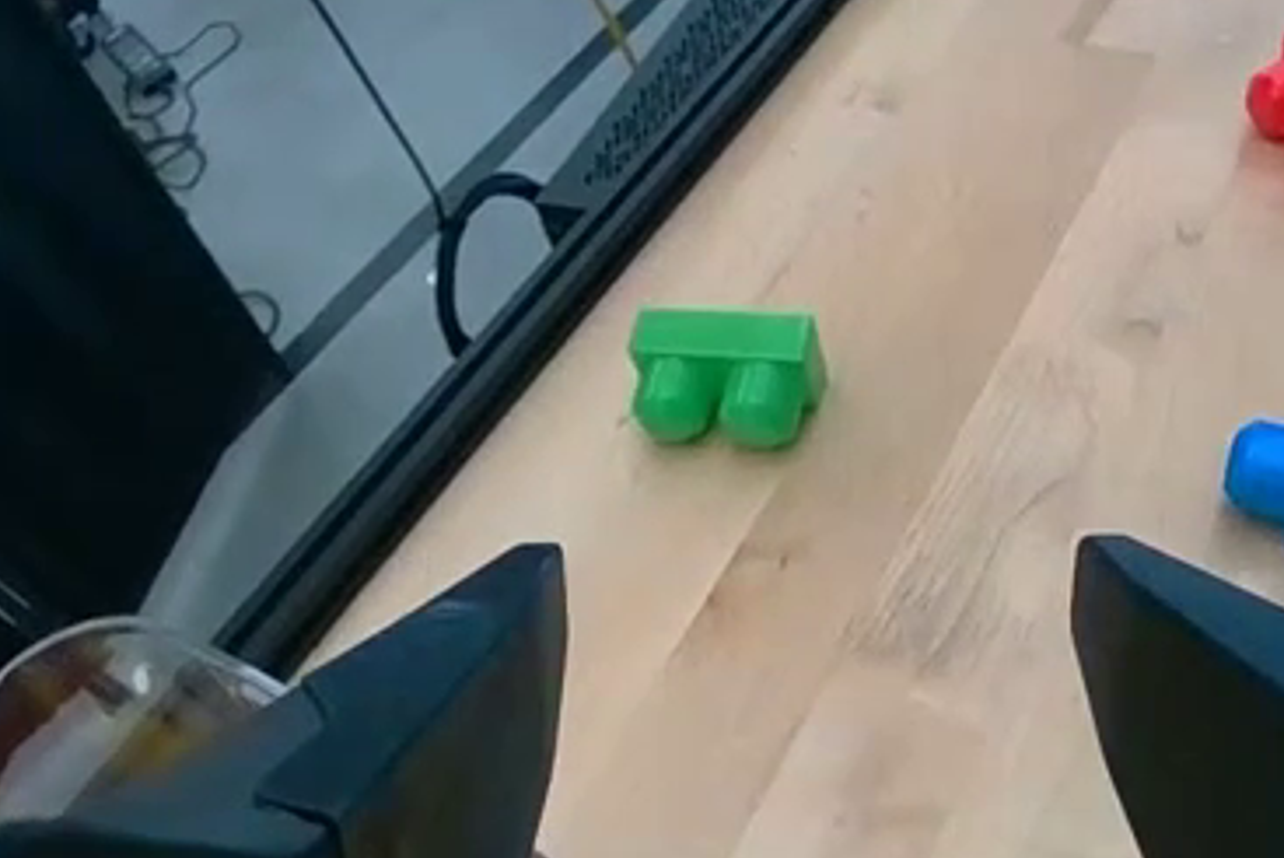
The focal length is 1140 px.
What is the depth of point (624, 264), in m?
0.47
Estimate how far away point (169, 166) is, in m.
2.39
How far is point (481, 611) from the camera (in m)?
0.09
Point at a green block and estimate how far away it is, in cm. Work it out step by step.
Location: (725, 362)
Edges: (637, 374), (825, 381)
Span in the image = sqrt((825 - 637)^2 + (381 - 374)^2) = 188 px
Real span: about 6.5 cm
Depth = focal length * real span / span in the image = 1140 * 6.5 / 188 = 39.4 cm
